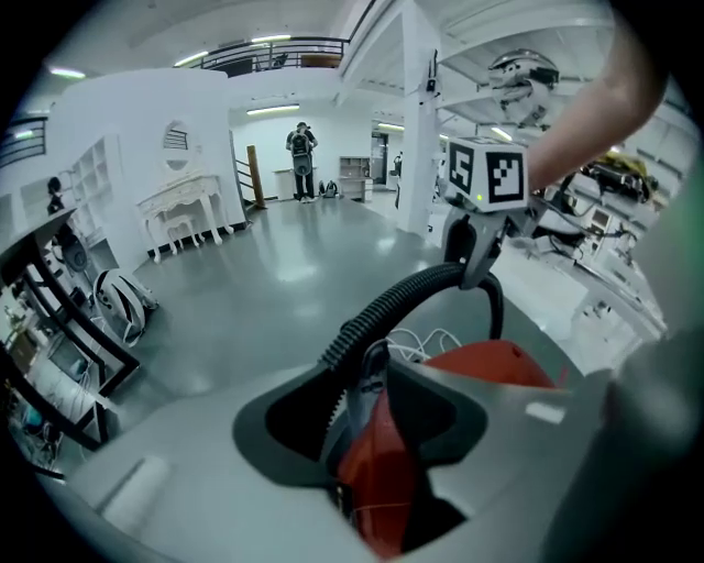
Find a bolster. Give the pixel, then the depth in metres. No bolster visible.
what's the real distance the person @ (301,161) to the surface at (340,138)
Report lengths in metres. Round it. 1.7
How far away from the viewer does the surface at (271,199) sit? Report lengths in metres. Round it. 4.0
